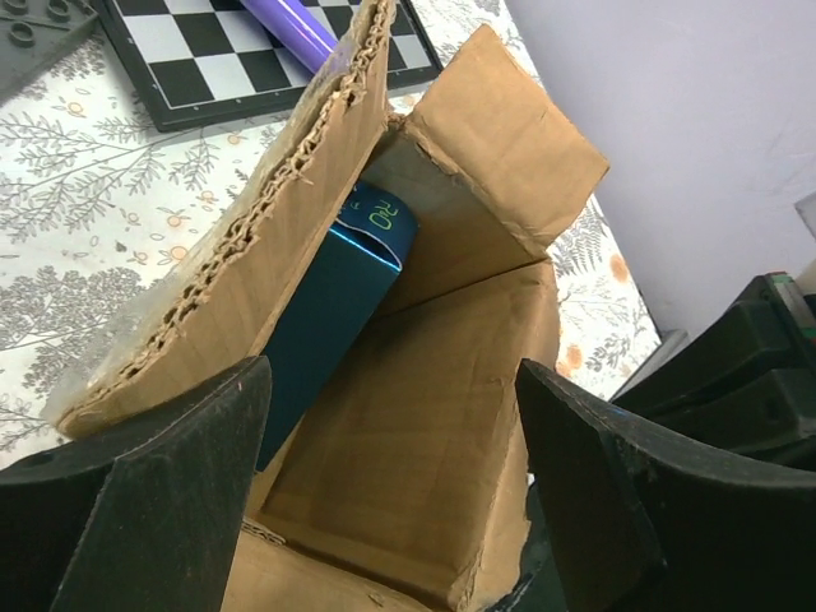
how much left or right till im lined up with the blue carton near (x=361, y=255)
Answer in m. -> Approximately 0.015 m to the left.
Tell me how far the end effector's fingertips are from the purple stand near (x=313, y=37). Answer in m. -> Close to 0.352 m.
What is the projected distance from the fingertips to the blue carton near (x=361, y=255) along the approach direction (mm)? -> Close to 77 mm.
